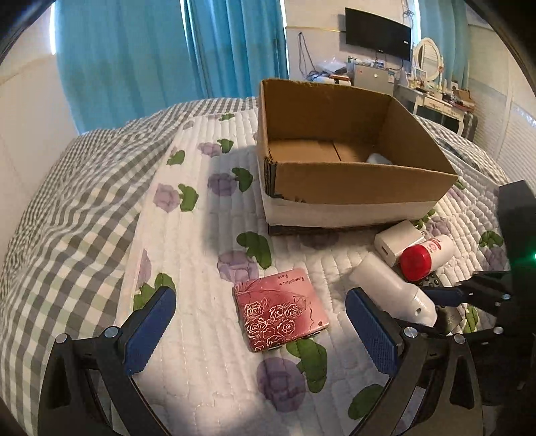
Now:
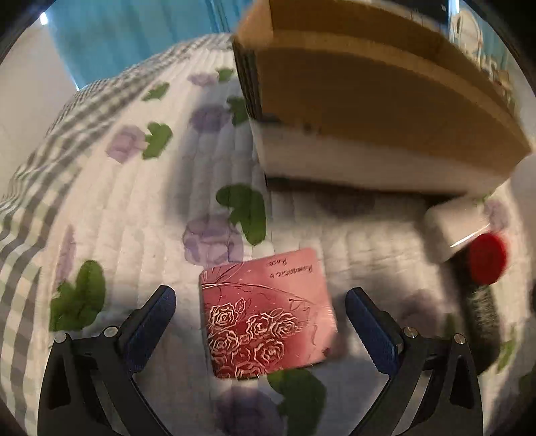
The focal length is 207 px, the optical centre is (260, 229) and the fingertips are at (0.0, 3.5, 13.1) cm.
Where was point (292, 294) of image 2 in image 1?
[294, 293]
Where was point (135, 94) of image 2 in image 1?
[157, 156]
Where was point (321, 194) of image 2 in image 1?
[303, 236]
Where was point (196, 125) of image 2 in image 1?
[214, 189]
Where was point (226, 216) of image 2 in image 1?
[244, 252]
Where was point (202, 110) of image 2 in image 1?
[216, 177]
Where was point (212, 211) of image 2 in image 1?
[235, 248]
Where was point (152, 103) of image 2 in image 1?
[175, 167]
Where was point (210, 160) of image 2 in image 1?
[229, 216]
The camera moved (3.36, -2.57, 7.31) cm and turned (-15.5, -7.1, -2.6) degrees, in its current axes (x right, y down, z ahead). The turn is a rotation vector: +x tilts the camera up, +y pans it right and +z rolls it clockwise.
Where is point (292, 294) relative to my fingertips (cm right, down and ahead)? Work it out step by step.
Match in image 1: (294, 293)
Lens distortion: small
Without the rotation = (294, 293) rotated by (15.5, 7.1, 2.6) degrees = (317, 238)
Shift in y = 238 - 294 = -56 px
Pixels from centre = 238 - 229 = 9 px
Depth = (focal length × move down - pixels from centre × move ahead) / shift = (207 × (-2.57) - 9 × 7.31) / (-56) = (-531.99 - 65.79) / (-56) = -597.78 / (-56) = 10.7 cm
Right of the camera = (x - centre x) × depth / focal length = (292 - 260) × 10.7 / 207 = 1.7 cm
Down from the camera = (y - centre y) × depth / focal length = (294 - 229) × 10.7 / 207 = 3.4 cm
Offset = (right, down, depth) - fingertips = (1.7, 3.4, 10.7) - (0.0, 3.5, 13.1) = (1.7, -0.1, -2.4) cm
Would the fingertips close on that exact spot? yes
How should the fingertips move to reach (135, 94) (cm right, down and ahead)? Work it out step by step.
Match in image 1: (157, 156)
Lens distortion: too large to triangulate
Estimated depth ≈ 17.3 cm
Right of the camera ≈ -14.9 cm
Down from the camera ≈ -16.2 cm
Offset = (right, down, depth) - fingertips = (-14.9, -16.2, 17.3) - (0.0, 3.5, 13.1) = (-14.9, -19.7, 4.2) cm
Would the fingertips close on that exact spot? no
